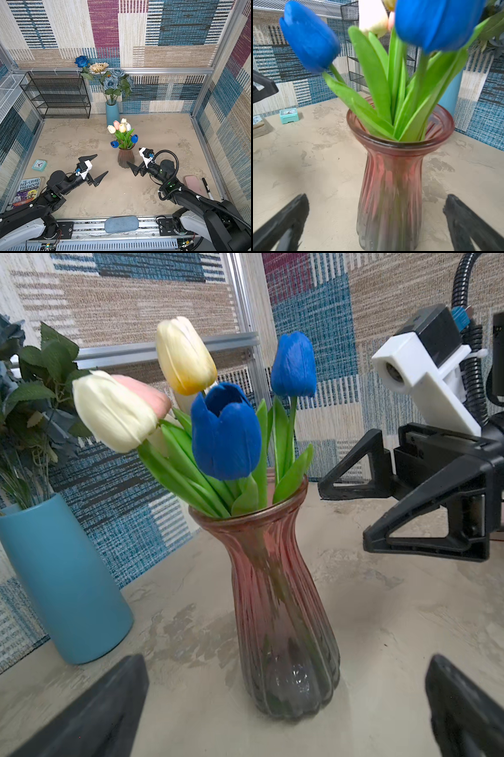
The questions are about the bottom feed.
(1) Compared with the jaws, is the tall blue vase at (63,581) on the left or the right? Answer in JSON.
Solution: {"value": "left"}
(2) If we only count the gripper's forward direction, how far is the tall blue vase at (63,581) from the fingertips, in millimeters? Roughly is fine. Answer in JSON.
Solution: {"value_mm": 233}
